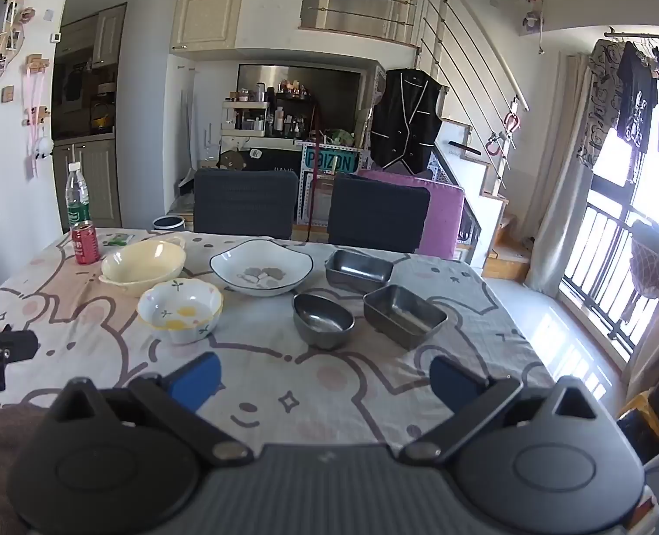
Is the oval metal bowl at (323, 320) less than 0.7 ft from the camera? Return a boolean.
false

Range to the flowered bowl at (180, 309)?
Close to 1.7 ft.

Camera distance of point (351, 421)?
The camera is 1.2 ft from point (351, 421).

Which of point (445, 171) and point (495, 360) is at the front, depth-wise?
Point (495, 360) is the nearer one.

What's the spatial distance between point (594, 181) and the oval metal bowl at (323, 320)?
The distance is about 9.6 ft.

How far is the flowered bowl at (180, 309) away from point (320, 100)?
It's about 7.6 ft.

